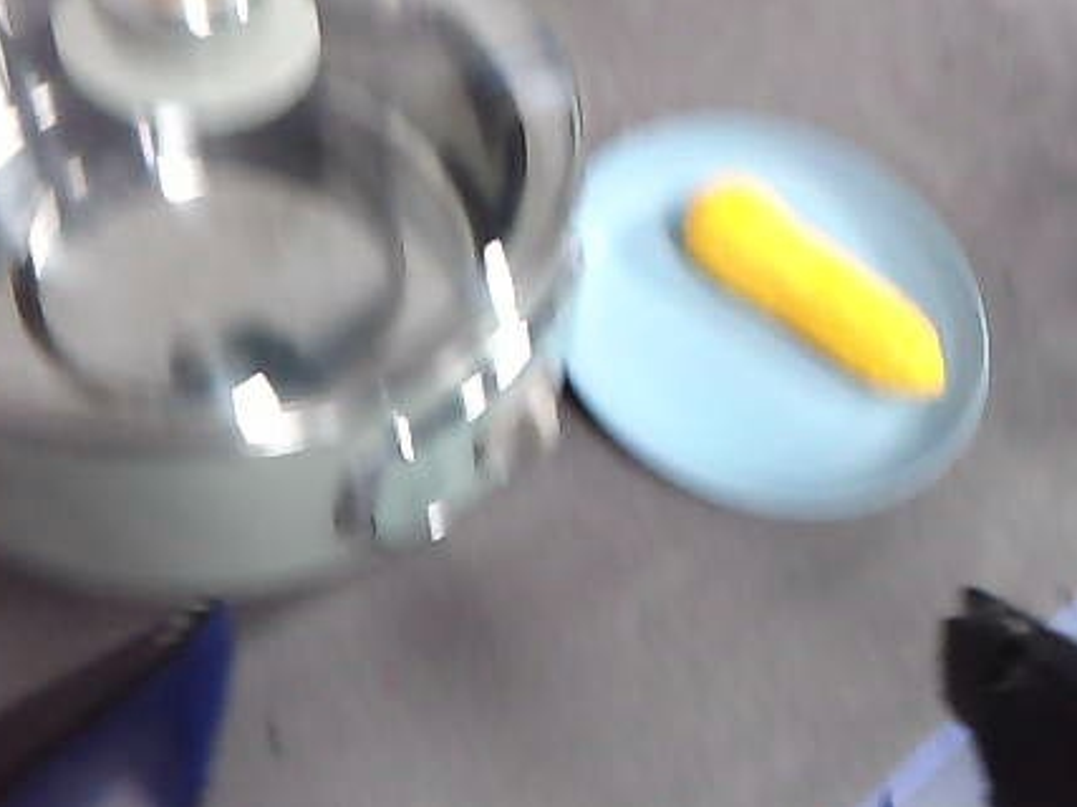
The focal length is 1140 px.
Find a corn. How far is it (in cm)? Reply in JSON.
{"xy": [813, 286], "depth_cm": 48.1}
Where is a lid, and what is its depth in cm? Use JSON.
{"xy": [182, 210], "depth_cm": 44.7}
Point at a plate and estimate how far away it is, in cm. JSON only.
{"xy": [649, 374], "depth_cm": 47.9}
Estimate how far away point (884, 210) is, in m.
0.530
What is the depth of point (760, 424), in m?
0.477
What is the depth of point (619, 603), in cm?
43.6
